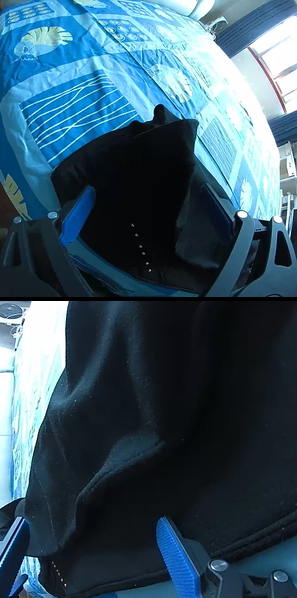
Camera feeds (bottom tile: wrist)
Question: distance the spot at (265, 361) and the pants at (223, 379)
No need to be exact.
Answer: The real-world distance between the spot at (265, 361) and the pants at (223, 379) is approximately 3 cm.

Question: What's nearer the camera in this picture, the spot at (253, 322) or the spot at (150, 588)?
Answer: Of the spot at (253, 322) and the spot at (150, 588), nearest the camera position is the spot at (253, 322).

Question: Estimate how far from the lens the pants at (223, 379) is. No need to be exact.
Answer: The camera depth at the pants at (223, 379) is 11 cm.

